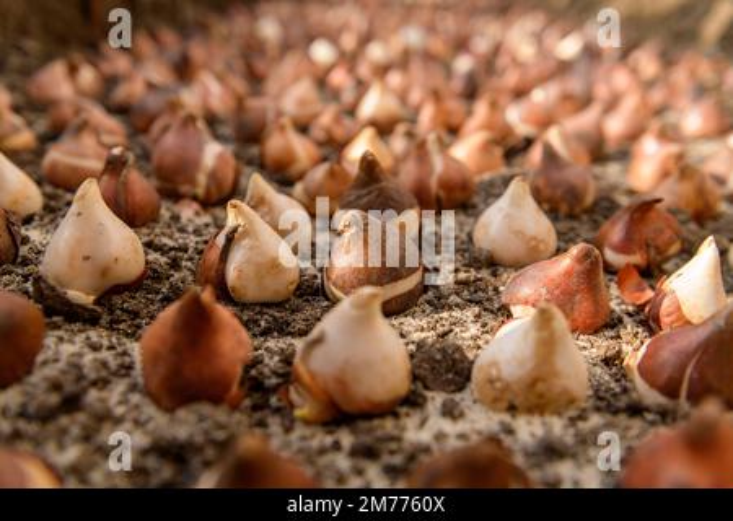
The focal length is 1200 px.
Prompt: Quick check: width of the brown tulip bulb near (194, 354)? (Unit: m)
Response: About 0.037 m.

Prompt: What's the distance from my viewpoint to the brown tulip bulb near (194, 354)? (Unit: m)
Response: About 0.418 m.

